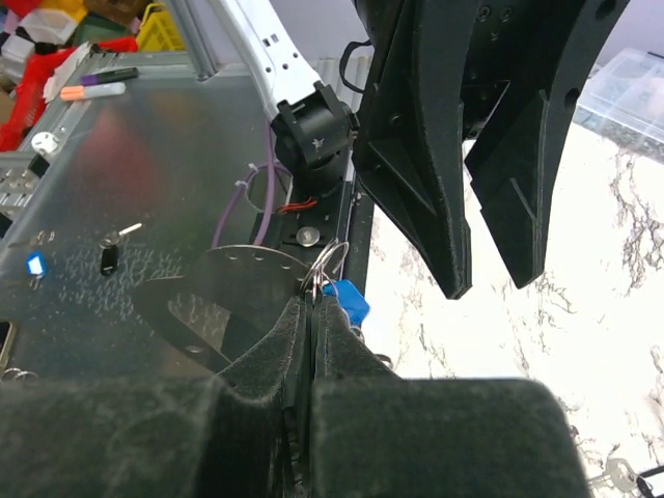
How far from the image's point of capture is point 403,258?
495 mm

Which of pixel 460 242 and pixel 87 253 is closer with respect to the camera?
pixel 460 242

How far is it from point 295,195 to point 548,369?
36.5cm

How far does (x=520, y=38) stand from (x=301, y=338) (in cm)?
15.1

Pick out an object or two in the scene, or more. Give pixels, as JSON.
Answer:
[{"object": "thin metal wire keyring", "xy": [329, 257]}]

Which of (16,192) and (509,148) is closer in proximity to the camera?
(509,148)

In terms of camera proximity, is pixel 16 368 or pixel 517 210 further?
pixel 16 368

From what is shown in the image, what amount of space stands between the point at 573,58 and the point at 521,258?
0.278 feet

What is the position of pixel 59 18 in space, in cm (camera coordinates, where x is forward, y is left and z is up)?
(180.4, 123.6, 104.9)

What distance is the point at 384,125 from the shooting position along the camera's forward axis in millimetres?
183

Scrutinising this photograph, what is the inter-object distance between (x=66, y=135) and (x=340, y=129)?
54.1cm

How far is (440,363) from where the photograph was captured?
0.424 metres

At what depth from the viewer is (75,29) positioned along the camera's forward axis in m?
1.831

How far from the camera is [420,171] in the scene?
0.179 meters

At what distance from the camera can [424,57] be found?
0.454 feet

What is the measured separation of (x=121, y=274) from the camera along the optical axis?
1.749 feet

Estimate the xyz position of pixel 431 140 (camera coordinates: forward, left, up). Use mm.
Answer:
(154, -36, 42)

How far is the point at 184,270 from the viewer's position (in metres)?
0.523
